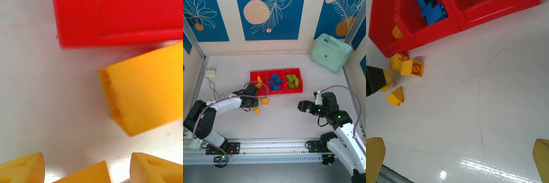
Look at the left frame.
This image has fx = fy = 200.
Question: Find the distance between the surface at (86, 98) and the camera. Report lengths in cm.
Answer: 11.6 centimetres.

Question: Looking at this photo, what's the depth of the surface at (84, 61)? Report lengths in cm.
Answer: 11.4 centimetres.

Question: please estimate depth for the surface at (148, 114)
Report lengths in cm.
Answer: 8.8 centimetres.

